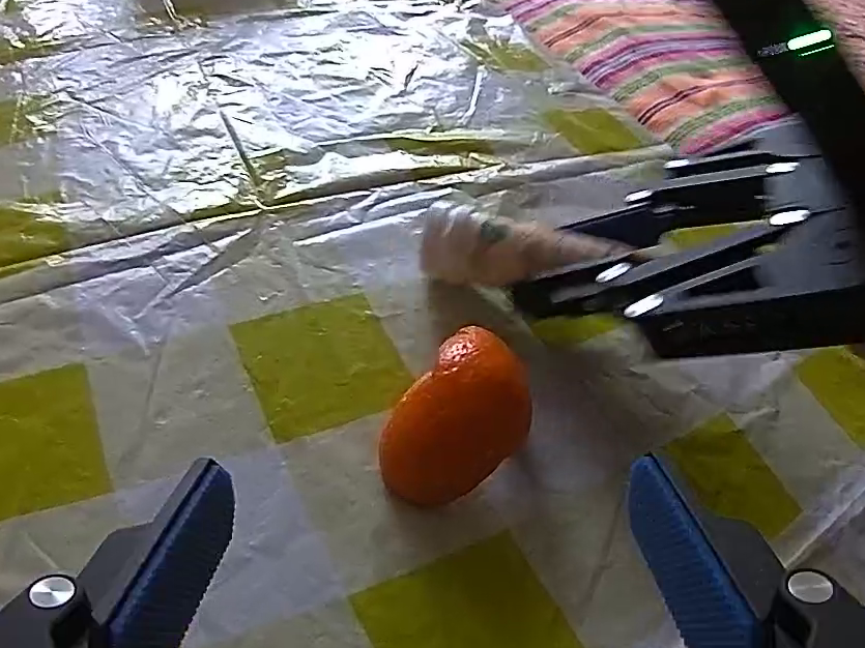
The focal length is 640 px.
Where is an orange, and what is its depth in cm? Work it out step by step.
Position in the image: (454, 416)
Opposite edges: (402, 499), (515, 353)
Span in pixels = sqrt((515 - 402)^2 + (499 - 353)^2) = 185 px
Actual span: about 5.7 cm
Depth = focal length * actual span / span in pixels = 640 * 5.7 / 185 = 19.7 cm
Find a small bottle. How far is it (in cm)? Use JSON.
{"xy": [483, 245], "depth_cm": 24.2}
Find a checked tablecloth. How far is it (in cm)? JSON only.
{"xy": [37, 171], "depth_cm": 27.2}
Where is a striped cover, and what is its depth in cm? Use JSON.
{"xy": [638, 5], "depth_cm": 60.6}
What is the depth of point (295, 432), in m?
0.20
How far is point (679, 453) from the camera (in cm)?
22.3
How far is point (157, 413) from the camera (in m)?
0.20
